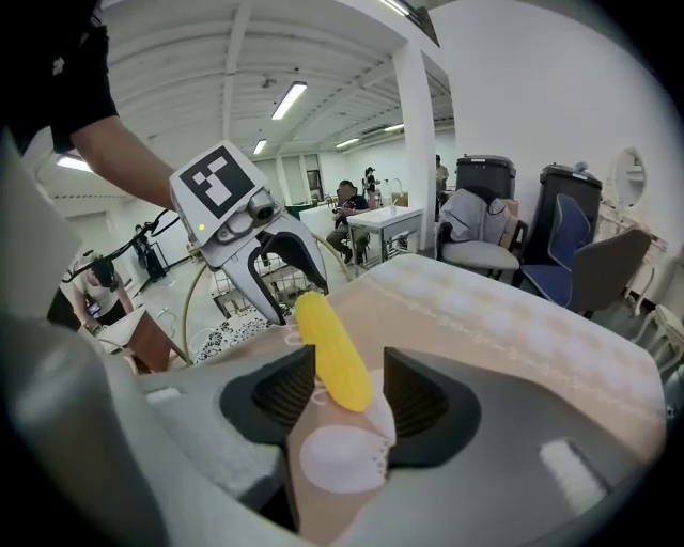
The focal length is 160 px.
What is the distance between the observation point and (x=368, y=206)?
2.331 meters

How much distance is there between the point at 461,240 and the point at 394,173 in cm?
488.9

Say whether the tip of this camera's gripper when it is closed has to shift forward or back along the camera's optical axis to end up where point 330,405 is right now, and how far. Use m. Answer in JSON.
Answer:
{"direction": "forward", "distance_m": 0.028}

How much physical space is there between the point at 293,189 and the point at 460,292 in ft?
19.393

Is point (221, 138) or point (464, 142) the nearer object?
point (464, 142)

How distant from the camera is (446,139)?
3481mm

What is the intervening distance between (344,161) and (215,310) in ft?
18.995

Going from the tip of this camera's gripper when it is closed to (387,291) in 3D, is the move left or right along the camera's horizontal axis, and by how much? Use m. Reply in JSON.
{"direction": "right", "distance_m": 0.081}

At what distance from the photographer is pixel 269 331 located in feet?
0.767

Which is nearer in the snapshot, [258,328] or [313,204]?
[258,328]

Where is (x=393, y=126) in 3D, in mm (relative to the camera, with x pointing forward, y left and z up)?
(3570, -1318, 3985)

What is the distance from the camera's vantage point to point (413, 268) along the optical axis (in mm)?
335

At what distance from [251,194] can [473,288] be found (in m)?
0.357

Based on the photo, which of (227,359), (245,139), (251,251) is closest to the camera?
(251,251)

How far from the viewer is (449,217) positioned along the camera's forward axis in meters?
0.889

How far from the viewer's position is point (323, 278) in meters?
0.205

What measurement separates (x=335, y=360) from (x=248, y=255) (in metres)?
0.139

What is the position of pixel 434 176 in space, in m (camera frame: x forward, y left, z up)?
(1.504, -0.961, 1.003)

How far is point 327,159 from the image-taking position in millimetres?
4950

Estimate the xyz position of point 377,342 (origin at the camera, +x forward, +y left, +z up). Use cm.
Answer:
(19.6, -4.0, -9.7)

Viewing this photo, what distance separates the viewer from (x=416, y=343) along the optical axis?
0.184 metres

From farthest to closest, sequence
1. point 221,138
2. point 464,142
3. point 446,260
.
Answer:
1. point 221,138
2. point 464,142
3. point 446,260

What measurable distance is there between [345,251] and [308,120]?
11.307ft

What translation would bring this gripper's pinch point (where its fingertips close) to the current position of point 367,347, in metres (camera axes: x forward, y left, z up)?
(0.085, -0.033, -0.049)

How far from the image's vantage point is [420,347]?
0.178 metres

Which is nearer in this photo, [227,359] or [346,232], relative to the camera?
[227,359]

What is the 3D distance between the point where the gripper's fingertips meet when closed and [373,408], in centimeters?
9.4
